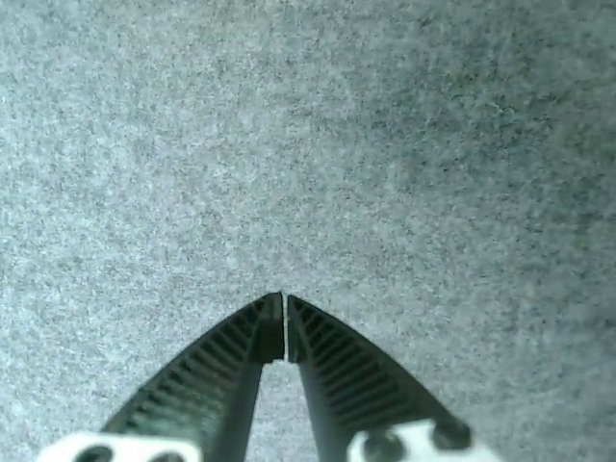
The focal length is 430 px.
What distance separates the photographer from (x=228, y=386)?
0.290 feet

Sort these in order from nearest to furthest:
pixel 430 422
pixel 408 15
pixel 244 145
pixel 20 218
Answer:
1. pixel 430 422
2. pixel 408 15
3. pixel 244 145
4. pixel 20 218

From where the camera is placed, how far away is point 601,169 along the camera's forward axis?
7.40 inches

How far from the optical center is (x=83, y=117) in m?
0.22

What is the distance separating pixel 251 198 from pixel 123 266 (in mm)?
80

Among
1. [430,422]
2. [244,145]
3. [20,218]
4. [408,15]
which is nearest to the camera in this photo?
[430,422]

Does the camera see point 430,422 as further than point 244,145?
No

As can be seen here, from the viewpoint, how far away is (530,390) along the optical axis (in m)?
0.21

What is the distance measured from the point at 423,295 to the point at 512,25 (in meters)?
0.12

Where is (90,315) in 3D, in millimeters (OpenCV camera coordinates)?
(-119, 46, 241)

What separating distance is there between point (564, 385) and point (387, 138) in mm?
146

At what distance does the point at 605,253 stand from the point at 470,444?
0.17 meters

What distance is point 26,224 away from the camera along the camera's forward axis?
23.5cm

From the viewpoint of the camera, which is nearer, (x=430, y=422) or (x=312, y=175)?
(x=430, y=422)

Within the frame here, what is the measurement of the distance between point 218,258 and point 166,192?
4.2cm

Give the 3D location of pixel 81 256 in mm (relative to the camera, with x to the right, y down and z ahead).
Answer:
(-121, 13, 234)

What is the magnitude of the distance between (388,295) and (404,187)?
0.05m

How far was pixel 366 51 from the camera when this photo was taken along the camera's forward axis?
193 mm

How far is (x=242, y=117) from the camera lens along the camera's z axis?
20.7 cm

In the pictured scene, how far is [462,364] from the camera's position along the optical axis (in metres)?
0.21

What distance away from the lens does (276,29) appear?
0.647 feet

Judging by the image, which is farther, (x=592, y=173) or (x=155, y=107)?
(x=155, y=107)

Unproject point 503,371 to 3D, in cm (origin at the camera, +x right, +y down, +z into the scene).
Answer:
(9.6, 6.8, 21.2)
